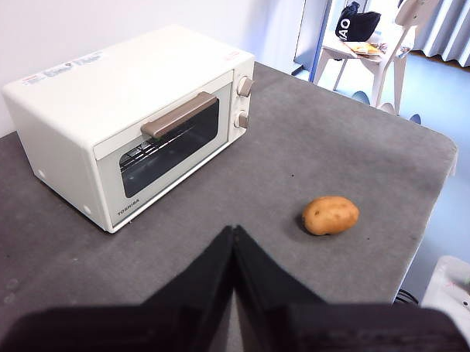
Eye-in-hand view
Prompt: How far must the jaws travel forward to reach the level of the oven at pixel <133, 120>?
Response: 35.8 cm.

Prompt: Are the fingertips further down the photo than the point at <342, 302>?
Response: No.

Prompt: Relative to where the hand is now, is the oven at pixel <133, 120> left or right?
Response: Left.

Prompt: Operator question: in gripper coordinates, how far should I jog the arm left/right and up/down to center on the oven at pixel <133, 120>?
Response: Left: 13.4 cm, then down: 3.5 cm.

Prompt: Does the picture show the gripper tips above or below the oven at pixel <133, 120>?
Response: Below.

